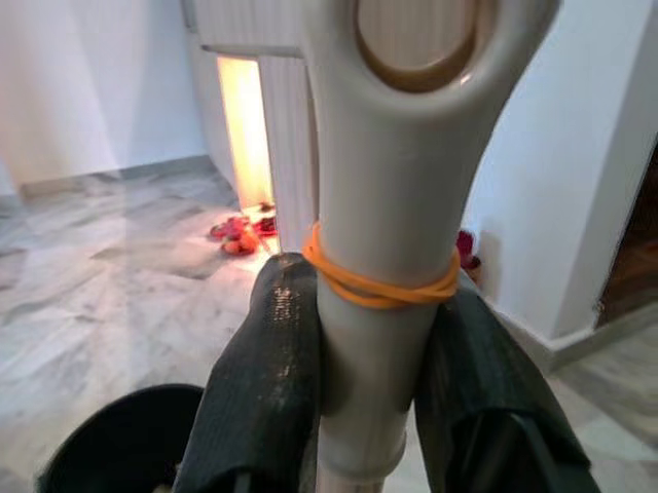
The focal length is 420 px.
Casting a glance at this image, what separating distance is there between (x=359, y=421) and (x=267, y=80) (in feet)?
4.288

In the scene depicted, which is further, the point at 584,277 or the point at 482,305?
the point at 584,277

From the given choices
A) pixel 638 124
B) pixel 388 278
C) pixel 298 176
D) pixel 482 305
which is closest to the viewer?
pixel 388 278

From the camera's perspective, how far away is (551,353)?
1063 mm

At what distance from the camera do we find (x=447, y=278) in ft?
0.213

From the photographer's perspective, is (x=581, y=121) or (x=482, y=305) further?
(x=581, y=121)

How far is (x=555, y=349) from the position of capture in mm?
1057

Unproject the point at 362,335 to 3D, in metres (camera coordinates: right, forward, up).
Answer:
(0.005, 0.066, -0.014)

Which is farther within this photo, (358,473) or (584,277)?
(584,277)

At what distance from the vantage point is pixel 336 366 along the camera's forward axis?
0.072 m

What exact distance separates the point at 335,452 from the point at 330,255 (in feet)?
0.165

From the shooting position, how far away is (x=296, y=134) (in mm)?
1122

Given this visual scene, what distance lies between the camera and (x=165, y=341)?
1.271 metres

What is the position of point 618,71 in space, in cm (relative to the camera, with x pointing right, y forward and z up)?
(54.7, 80.2, 33.2)

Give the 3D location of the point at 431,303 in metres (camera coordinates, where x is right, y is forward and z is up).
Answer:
(0.015, 0.064, -0.009)

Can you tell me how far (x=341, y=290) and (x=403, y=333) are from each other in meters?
0.013

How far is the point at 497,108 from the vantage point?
0.065 meters

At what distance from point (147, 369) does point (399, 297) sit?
1.272 metres

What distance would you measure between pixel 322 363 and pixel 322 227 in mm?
26

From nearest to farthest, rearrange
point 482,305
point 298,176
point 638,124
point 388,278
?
point 388,278
point 482,305
point 638,124
point 298,176

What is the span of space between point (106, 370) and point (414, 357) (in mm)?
1318

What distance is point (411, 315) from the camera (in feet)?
0.212

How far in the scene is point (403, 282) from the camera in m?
0.061
